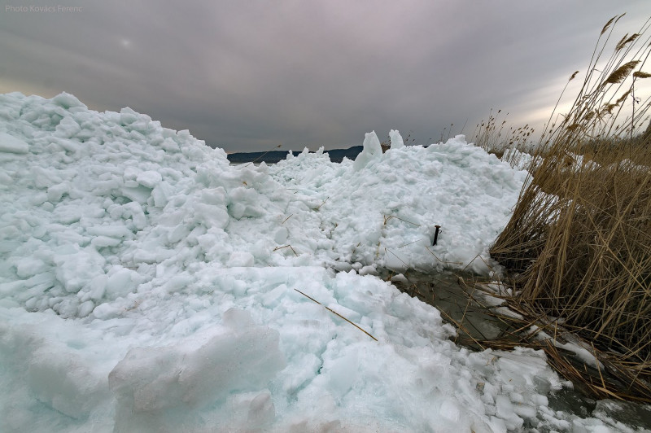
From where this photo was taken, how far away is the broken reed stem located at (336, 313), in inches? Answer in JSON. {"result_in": 97.1}
